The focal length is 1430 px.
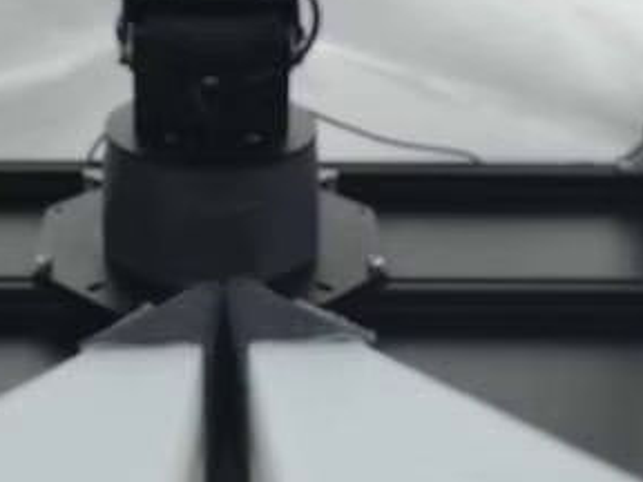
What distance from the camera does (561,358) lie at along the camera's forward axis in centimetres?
76.9

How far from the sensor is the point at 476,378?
0.747 m

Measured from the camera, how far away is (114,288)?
2.536 feet

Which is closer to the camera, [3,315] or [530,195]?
[3,315]

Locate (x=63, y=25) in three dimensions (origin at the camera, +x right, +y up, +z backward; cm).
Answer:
(-18.6, 15.6, -102.2)

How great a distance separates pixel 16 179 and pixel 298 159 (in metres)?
0.252

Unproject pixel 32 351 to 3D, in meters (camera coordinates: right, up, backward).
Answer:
(-0.155, -0.059, -0.758)

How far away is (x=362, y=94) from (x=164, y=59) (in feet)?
1.220

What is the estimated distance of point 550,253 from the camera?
87.6 centimetres

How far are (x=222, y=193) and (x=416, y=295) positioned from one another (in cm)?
13.0

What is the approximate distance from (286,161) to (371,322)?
10.6 cm

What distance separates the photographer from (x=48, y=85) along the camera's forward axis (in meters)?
1.034

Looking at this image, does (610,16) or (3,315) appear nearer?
(3,315)

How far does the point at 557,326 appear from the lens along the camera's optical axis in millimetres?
797

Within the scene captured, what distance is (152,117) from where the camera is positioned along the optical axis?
2.447 ft

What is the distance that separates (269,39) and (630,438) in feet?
0.862

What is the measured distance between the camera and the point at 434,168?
3.113 ft

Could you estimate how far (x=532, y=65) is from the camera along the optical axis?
1013 mm

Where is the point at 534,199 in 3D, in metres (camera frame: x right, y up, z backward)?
(0.139, 0.027, -0.943)

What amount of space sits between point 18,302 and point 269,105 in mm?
186

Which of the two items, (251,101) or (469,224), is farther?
(469,224)
